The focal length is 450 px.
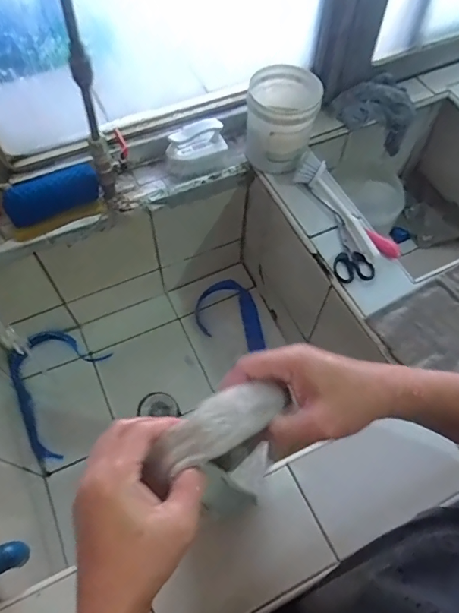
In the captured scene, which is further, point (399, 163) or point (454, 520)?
point (399, 163)

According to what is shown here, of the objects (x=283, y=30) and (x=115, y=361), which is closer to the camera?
(x=283, y=30)

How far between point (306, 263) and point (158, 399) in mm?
404

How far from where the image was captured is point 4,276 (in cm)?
87.1

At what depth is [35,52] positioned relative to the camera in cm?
59.1

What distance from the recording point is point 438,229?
94.7 centimetres

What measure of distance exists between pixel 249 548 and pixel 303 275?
438 mm

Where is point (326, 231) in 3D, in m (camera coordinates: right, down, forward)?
(0.154, -0.119, 0.719)

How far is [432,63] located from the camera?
3.579 feet

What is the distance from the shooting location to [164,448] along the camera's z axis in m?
0.356

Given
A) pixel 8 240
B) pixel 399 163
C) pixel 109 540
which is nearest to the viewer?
pixel 109 540

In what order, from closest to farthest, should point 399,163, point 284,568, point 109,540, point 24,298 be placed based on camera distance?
1. point 109,540
2. point 284,568
3. point 24,298
4. point 399,163

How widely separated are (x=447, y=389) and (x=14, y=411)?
2.403 ft

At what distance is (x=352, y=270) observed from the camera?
26.81 inches

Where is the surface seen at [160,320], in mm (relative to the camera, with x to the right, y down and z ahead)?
(-151, 30, 983)

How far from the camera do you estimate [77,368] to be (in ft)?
3.026

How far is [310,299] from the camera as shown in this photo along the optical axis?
2.609ft

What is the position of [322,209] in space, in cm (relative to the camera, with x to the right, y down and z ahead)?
(15.2, -15.9, 74.0)

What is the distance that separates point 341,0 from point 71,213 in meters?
0.529

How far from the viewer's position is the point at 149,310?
97.5 centimetres

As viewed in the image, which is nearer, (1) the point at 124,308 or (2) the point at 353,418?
(2) the point at 353,418

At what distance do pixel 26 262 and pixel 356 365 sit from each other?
2.349 feet

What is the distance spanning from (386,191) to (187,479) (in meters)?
0.723
